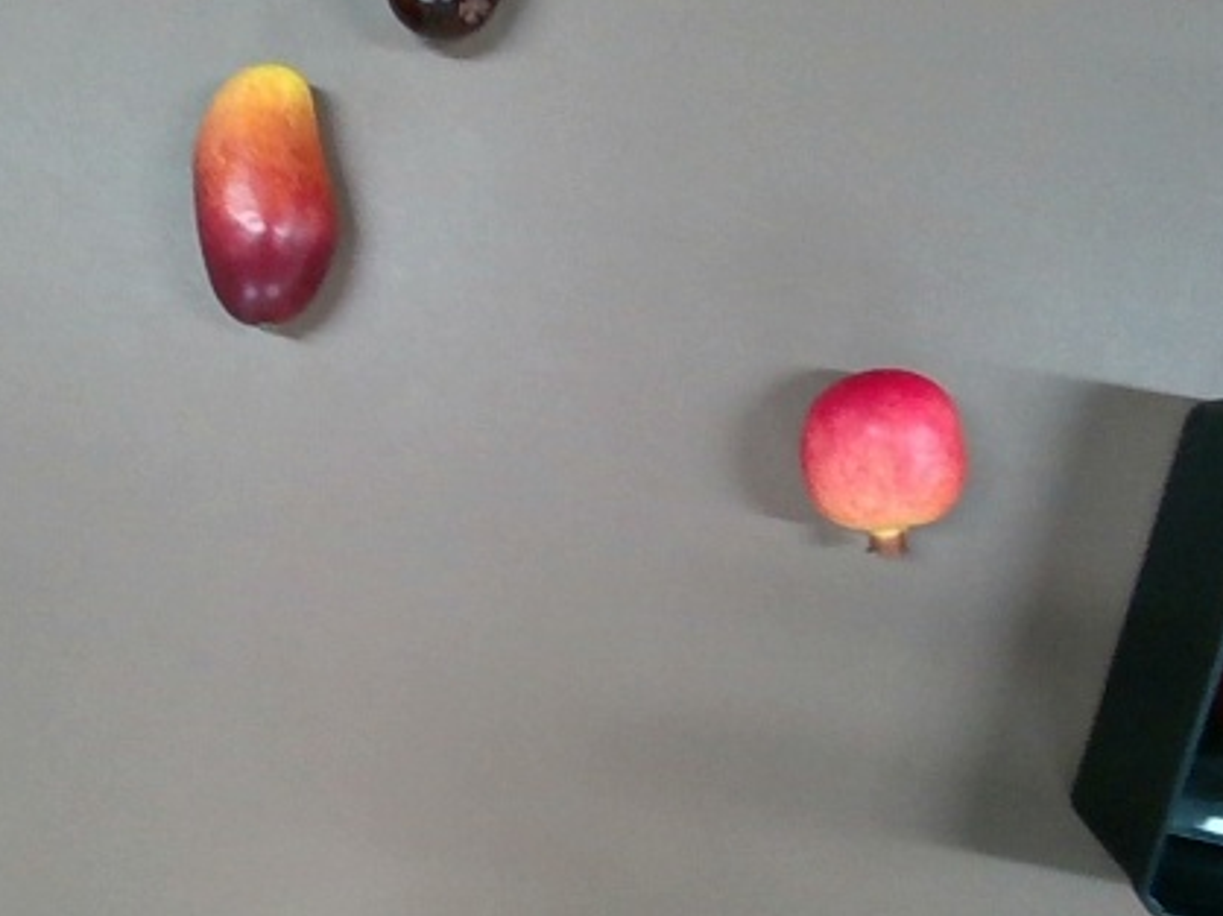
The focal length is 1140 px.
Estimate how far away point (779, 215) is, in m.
0.56
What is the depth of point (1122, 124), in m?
0.54
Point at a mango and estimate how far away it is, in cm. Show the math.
Location: (264, 179)
Endpoints: (240, 71), (285, 319)
Apparent size = sqrt((285 - 240)^2 + (319 - 71)^2) = 252 px
Actual size ≈ 11.6 cm
Distance from the camera = focal length * actual size / apparent size = 1140 * 11.6 / 252 = 52.5 cm
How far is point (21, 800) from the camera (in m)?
0.65
